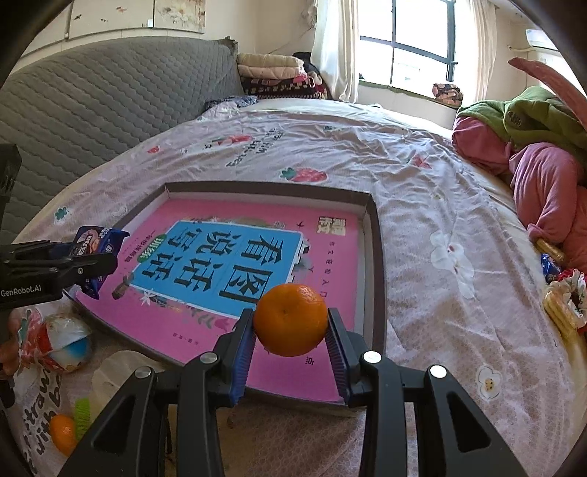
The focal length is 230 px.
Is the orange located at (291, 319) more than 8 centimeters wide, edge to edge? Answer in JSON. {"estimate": false}
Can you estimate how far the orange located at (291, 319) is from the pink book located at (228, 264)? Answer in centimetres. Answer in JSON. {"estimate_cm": 12.5}
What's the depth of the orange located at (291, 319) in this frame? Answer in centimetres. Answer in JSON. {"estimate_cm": 9.8}
